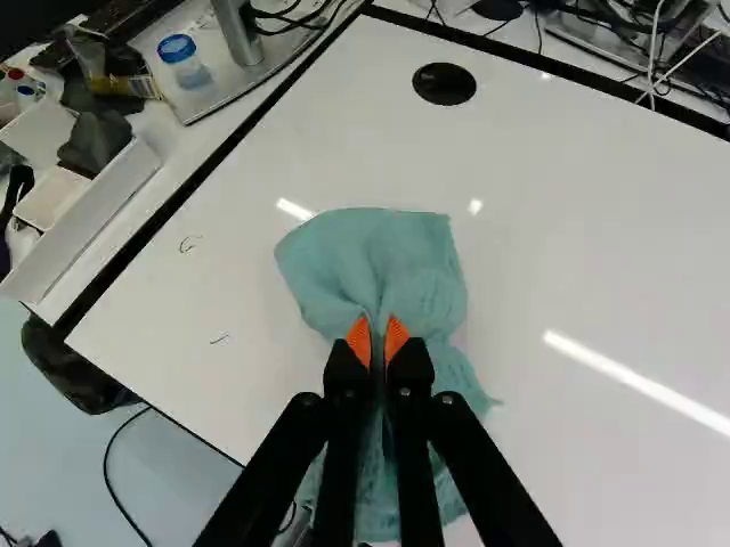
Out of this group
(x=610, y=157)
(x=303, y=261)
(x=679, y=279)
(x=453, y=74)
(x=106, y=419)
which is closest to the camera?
(x=303, y=261)

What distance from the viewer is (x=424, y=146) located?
33.9cm

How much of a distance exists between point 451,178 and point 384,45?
267 mm

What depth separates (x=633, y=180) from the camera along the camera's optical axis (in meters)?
0.316

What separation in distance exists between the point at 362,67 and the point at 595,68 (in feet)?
1.122

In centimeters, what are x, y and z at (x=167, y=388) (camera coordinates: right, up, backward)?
(-18.3, -9.2, -23.8)

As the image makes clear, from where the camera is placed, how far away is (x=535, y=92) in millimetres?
371

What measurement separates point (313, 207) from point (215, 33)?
0.490m

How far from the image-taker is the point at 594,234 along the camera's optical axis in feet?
0.955

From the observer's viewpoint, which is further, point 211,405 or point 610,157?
point 610,157

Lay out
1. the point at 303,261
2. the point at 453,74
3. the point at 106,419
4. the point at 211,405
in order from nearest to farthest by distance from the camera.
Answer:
the point at 303,261 < the point at 211,405 < the point at 453,74 < the point at 106,419

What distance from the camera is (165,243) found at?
0.288 meters

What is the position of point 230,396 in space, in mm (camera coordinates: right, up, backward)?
(-125, -98, -236)

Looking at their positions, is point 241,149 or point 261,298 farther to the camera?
point 241,149

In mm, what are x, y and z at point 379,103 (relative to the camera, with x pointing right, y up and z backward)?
(6, 243, -366)

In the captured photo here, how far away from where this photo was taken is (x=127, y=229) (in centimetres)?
35.4

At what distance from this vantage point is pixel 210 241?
289mm

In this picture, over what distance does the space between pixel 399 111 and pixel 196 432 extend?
0.421 meters

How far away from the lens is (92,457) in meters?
0.886

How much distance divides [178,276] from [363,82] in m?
0.347

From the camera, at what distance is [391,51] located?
0.404 m

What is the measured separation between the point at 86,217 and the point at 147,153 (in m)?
0.113

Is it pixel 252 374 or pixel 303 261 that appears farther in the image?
pixel 252 374
